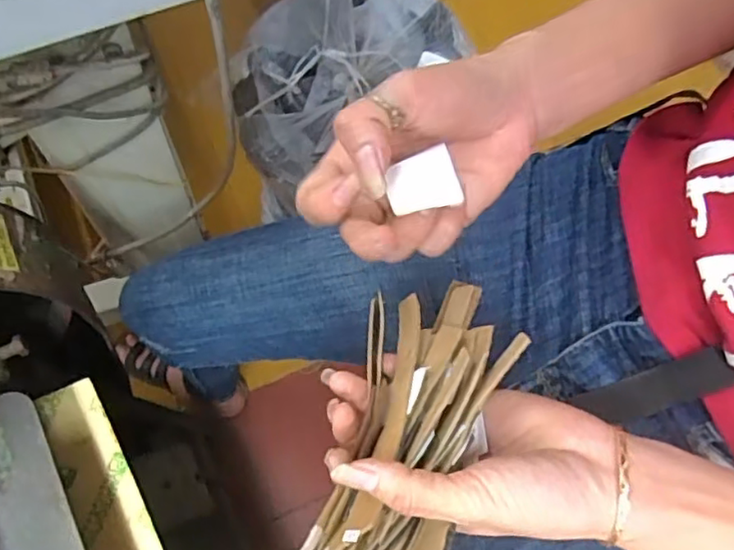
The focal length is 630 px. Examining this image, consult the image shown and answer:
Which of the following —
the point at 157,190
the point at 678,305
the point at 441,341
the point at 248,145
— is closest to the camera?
the point at 441,341

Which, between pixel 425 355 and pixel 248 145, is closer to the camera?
pixel 425 355

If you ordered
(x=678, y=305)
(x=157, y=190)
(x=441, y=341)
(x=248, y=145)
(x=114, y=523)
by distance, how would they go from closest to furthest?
1. (x=441, y=341)
2. (x=678, y=305)
3. (x=114, y=523)
4. (x=157, y=190)
5. (x=248, y=145)

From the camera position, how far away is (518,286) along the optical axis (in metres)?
0.44

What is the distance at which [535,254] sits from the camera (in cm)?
44.7

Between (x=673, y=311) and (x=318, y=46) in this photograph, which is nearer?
(x=673, y=311)

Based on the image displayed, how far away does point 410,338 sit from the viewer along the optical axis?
0.33m

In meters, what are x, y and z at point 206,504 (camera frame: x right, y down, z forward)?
(-0.200, 0.286, 0.759)

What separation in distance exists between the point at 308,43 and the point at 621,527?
2.993ft

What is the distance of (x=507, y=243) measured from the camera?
460mm

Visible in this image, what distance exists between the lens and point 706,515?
0.27 meters

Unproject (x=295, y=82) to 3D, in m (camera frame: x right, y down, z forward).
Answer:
(-0.115, -0.302, 1.015)

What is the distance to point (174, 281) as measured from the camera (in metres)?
0.54

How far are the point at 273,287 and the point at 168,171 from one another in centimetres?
27.2

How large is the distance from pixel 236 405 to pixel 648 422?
0.67m

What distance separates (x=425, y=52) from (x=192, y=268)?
622 millimetres

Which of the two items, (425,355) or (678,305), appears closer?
(425,355)

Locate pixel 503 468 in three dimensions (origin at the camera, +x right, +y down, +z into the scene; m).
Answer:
(0.056, 0.080, 0.261)

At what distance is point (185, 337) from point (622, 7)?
39.7 centimetres

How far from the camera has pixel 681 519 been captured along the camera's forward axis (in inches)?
10.44

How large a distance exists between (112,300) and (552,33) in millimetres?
763

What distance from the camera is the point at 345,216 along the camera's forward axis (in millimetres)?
299

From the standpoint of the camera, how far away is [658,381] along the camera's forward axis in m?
0.36
